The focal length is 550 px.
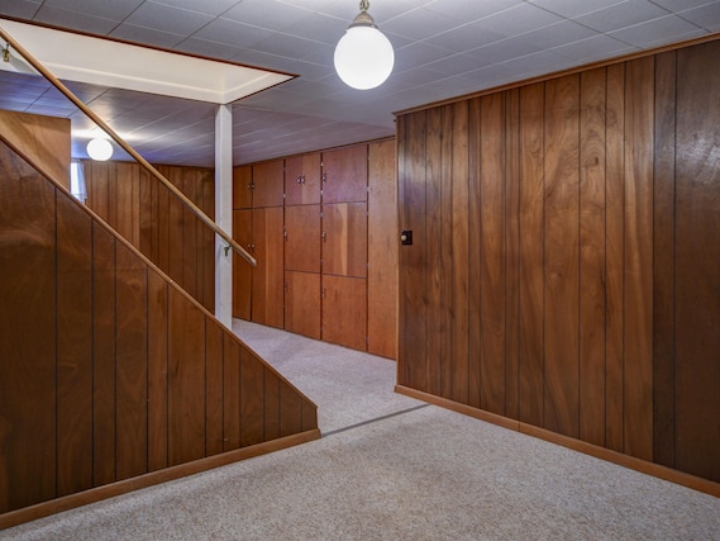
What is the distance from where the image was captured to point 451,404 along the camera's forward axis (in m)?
4.02

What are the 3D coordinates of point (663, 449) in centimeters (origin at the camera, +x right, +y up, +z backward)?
(160, -94, -294)

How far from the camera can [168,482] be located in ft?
9.21

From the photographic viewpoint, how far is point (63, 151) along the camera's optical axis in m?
3.38

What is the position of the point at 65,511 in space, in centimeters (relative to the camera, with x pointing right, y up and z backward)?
(-134, -109, -250)

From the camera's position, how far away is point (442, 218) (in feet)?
13.4

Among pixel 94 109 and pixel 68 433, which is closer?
pixel 68 433

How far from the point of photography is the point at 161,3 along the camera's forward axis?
2.25 meters

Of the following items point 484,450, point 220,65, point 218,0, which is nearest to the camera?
point 218,0

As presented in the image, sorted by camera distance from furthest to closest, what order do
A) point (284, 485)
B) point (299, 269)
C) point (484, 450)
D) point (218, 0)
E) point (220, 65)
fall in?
point (299, 269), point (220, 65), point (484, 450), point (284, 485), point (218, 0)

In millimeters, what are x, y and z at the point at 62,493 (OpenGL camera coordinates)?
(-1363, -1020, -2518)

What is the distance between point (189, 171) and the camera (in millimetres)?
7977

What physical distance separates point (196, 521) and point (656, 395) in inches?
94.4

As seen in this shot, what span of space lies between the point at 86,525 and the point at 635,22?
3277 millimetres

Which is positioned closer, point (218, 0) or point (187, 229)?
point (218, 0)

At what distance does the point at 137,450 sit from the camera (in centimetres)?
273

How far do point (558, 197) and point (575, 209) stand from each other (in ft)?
0.44

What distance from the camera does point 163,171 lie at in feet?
25.3

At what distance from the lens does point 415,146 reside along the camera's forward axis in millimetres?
4256

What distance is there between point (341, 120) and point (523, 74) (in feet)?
5.96

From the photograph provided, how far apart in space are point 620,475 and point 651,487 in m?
0.16

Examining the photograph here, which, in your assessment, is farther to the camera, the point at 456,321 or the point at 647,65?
the point at 456,321

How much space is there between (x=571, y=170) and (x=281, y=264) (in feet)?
15.1
